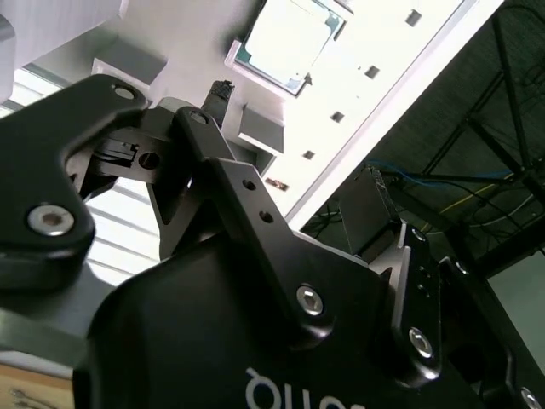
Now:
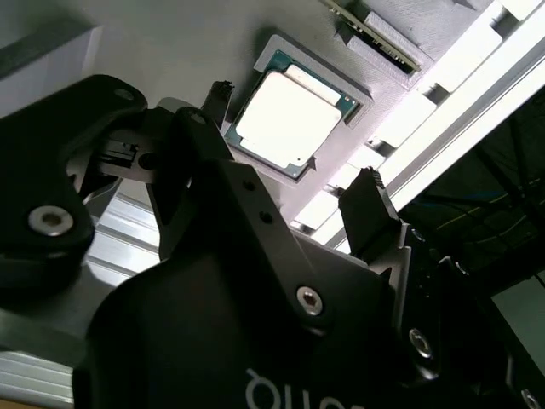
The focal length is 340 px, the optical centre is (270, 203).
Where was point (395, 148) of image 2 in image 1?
[379, 70]
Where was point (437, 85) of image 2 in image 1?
[413, 11]
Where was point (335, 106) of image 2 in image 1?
[326, 23]
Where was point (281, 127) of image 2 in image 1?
[282, 44]
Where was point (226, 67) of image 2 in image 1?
out of view
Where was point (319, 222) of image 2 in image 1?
[318, 146]
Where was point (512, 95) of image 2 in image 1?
[474, 15]
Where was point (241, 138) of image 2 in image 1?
[250, 55]
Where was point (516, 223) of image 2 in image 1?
[521, 204]
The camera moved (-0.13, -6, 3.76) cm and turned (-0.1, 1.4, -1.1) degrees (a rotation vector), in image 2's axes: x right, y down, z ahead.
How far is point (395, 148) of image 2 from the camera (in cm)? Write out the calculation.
In image 1: (379, 70)
Lens distortion: small
Without the rotation = (379, 70) rotated by (0.1, -1.4, 1.1) degrees = (372, 72)
Parallax in y = 72 - 148 = -76 px
Pixels from centre = 72 - 203 = -131 px
Depth = (focal length × move down - pixels from centre × move ahead) / parallax = (340 × (-6) - (-131) × 3.76) / (-76) = (-2040 - (-492.56)) / (-76) = -1547.44 / (-76) = 20.4 cm
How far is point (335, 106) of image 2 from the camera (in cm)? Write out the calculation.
In image 1: (326, 23)
Lens distortion: small
Without the rotation = (326, 23) rotated by (0.1, -1.4, 1.1) degrees = (321, 24)
Parallax in y = 24 - 106 = -82 px
Pixels from centre = 24 - 203 = -179 px
Depth = (focal length × move down - pixels from centre × move ahead) / parallax = (340 × (-6) - (-179) × 3.76) / (-82) = (-2040 - (-673.04)) / (-82) = -1366.96 / (-82) = 16.7 cm
